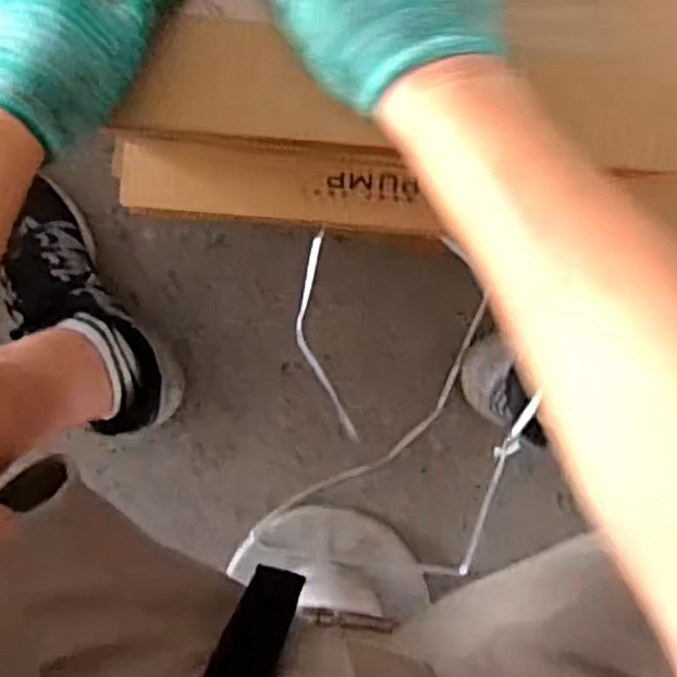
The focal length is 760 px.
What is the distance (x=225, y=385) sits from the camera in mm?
785

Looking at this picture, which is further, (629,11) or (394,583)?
(394,583)

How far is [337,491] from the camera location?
0.80 m

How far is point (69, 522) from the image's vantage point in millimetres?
448

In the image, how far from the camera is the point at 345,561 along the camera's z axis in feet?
2.63

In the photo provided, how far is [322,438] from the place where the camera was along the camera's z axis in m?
0.80

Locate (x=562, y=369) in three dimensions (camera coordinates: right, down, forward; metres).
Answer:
(0.087, 0.008, 0.322)

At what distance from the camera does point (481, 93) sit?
32.6cm

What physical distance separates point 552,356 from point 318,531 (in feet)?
1.72

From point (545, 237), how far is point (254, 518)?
553mm

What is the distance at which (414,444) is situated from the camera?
2.632 ft

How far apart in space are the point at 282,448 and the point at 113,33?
524mm

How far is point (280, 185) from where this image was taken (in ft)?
2.00

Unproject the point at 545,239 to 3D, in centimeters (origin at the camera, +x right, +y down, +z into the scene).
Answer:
(8.2, -4.2, 31.5)

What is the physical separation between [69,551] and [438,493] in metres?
0.45

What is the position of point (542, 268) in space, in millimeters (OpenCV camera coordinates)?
(81, -31, 318)

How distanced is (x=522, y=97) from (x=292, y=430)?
521mm

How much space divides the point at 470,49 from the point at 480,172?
0.06 metres

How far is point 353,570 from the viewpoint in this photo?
806 millimetres

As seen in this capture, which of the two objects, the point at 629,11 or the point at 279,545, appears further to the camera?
the point at 279,545
